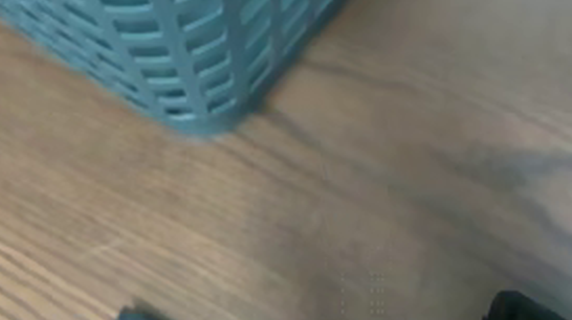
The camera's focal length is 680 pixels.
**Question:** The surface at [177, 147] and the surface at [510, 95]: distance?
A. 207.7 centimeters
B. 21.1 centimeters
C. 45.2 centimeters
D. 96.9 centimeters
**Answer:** B

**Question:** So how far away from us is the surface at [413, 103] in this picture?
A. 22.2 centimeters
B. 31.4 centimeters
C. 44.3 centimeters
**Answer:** C

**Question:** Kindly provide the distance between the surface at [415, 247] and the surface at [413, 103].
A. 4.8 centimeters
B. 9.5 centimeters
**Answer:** B

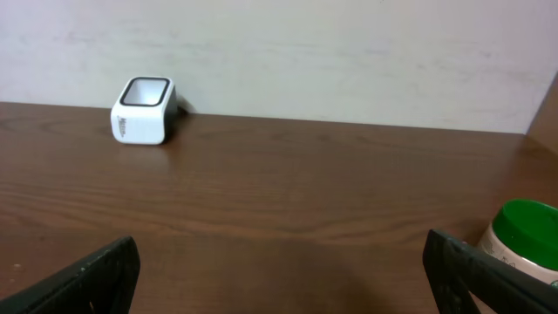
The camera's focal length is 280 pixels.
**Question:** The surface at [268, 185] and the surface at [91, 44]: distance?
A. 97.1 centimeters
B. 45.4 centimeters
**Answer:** B

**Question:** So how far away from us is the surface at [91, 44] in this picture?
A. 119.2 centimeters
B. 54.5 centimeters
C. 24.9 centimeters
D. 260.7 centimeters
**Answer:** B

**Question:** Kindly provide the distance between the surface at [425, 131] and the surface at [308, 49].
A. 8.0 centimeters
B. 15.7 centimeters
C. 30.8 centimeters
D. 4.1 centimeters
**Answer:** C

